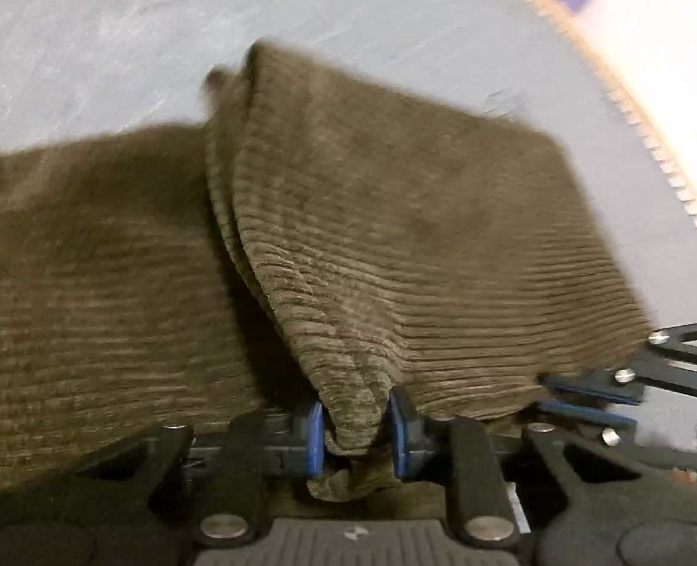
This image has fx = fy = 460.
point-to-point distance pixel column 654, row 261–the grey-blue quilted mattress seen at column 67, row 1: 73.3 centimeters
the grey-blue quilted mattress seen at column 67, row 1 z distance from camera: 27.5 centimeters
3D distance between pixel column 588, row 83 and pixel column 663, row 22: 61.8 centimeters
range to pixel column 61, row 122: 22.8 centimeters
